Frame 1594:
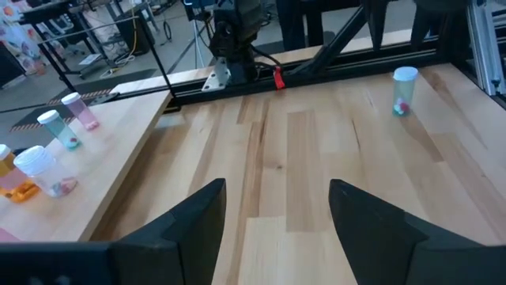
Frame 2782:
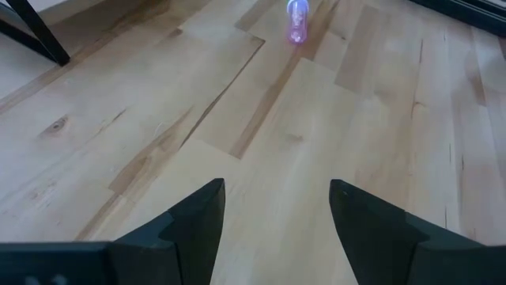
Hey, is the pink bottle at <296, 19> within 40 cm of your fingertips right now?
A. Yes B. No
A
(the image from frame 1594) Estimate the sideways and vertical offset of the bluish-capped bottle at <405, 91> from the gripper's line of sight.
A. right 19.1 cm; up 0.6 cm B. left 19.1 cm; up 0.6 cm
A
